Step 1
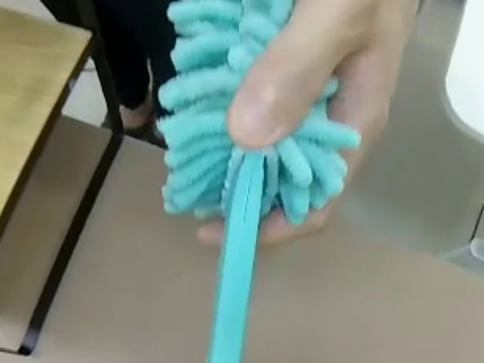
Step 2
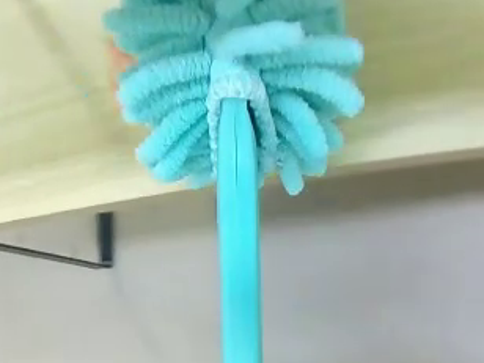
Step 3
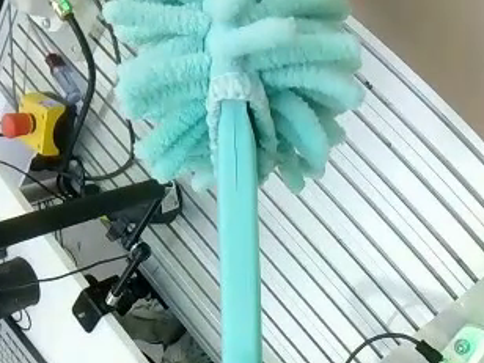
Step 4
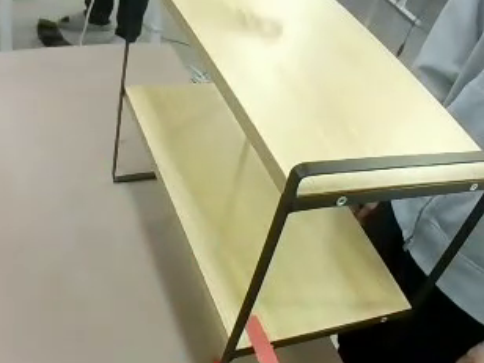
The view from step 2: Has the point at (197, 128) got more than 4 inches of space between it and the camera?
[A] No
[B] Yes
B
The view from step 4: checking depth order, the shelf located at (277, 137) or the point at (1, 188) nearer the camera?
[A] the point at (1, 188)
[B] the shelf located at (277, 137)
B
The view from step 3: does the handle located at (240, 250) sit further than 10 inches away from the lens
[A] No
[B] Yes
A
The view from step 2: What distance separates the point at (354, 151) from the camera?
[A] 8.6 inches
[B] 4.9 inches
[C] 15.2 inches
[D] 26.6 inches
A
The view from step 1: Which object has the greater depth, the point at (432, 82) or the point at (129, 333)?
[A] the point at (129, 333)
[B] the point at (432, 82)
B
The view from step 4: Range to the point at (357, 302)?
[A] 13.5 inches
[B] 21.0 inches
B
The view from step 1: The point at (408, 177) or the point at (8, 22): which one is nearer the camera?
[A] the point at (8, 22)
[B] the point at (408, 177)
A
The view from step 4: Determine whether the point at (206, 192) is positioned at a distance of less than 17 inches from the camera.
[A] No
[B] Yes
A
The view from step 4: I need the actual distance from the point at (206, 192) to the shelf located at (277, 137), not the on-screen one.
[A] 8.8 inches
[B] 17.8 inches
A
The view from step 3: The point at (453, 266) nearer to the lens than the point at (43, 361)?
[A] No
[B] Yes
B
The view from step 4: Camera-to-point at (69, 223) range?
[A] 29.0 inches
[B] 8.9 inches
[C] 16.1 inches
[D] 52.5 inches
A
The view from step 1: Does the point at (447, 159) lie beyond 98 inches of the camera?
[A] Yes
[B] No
B
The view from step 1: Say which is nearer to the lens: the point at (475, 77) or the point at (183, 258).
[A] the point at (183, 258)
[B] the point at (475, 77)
A
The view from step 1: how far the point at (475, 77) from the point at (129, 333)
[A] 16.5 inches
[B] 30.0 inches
A
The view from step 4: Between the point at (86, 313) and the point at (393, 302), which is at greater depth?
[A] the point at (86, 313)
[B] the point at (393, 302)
A
